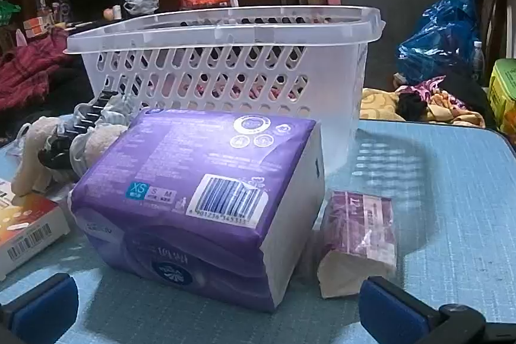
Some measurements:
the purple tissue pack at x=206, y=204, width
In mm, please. 132 mm.
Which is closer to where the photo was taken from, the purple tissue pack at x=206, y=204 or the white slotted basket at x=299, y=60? The purple tissue pack.
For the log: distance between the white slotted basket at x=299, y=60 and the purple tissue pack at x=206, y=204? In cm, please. 16.5 cm.
